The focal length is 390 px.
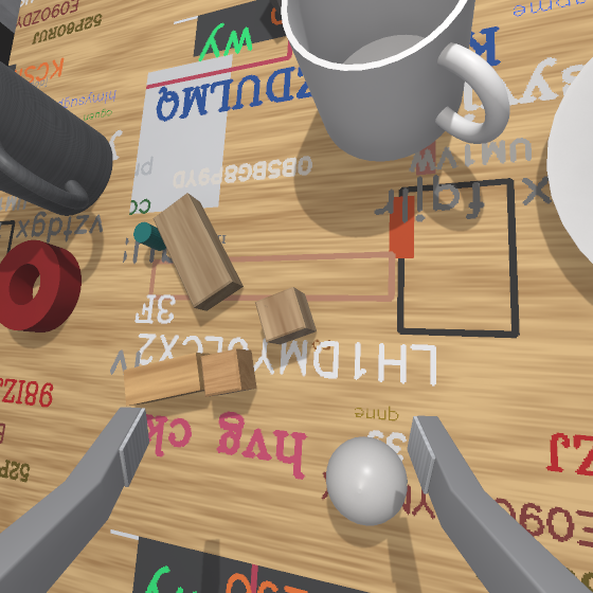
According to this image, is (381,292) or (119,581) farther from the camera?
(119,581)

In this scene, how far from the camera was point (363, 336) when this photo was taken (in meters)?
0.225

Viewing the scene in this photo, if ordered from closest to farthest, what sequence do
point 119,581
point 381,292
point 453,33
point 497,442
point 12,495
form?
1. point 453,33
2. point 497,442
3. point 381,292
4. point 119,581
5. point 12,495

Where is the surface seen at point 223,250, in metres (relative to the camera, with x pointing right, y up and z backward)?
(-0.049, 0.031, -0.261)

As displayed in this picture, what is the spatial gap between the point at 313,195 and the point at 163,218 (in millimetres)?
103

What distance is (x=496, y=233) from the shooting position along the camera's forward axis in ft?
0.697

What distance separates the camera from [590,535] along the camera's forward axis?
0.177 meters

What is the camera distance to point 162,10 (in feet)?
1.066

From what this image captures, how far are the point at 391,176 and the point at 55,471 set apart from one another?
307mm

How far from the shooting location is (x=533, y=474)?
188 mm

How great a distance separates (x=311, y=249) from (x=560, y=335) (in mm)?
142

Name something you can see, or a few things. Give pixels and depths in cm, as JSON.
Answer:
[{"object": "cap", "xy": [148, 236], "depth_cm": 26.2}, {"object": "mug", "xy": [398, 86], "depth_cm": 17.7}, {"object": "block", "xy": [285, 316], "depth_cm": 21.6}, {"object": "ball", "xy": [366, 481], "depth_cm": 17.5}, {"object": "cube", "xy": [228, 372], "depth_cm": 22.2}]

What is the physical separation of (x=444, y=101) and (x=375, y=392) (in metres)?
0.160

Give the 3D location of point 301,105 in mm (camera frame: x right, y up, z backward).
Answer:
(3, 131, -266)

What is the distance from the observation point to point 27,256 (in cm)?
29.8

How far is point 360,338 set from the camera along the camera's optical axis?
0.226 m

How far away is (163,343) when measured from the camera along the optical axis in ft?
0.878
